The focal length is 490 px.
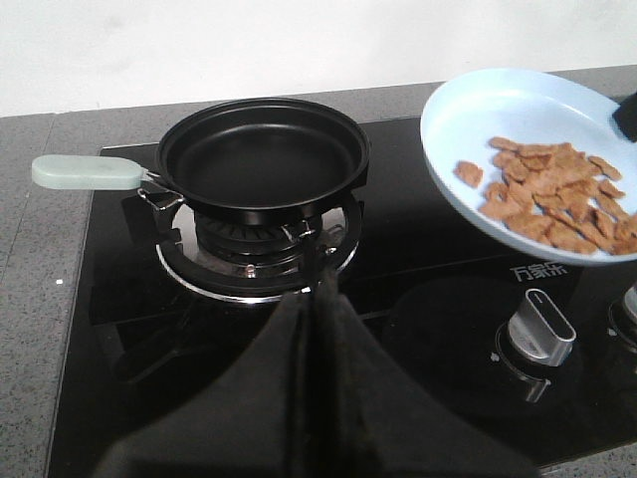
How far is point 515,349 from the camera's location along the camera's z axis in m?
0.336

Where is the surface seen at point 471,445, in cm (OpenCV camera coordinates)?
(1.9, 2.8, 6.0)

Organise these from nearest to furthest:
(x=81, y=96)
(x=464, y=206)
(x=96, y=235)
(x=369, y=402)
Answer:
(x=369, y=402)
(x=464, y=206)
(x=96, y=235)
(x=81, y=96)

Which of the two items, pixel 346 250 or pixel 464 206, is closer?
pixel 464 206

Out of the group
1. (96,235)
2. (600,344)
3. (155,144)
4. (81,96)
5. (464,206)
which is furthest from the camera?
(81,96)

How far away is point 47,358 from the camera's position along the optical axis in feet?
1.092

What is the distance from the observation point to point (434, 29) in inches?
25.58

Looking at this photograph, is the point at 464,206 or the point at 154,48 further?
the point at 154,48

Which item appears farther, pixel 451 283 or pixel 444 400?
pixel 451 283

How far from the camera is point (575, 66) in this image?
29.48 inches

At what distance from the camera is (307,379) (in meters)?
0.093

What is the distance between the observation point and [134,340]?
341mm

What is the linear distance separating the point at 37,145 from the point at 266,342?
54.4 cm

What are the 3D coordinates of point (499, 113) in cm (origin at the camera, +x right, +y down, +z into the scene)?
(13.9, -8.0, 37.9)

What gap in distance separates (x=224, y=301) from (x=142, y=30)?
361 mm

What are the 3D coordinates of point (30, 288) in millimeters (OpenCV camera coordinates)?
(-223, 55, 380)

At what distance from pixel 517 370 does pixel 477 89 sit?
210 mm

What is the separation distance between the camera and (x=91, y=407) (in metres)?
0.302

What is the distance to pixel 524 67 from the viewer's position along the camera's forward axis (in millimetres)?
725

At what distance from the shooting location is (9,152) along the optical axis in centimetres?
52.6

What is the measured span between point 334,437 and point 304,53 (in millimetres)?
600

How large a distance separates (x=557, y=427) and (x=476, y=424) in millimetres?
50

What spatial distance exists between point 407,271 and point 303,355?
1.040ft
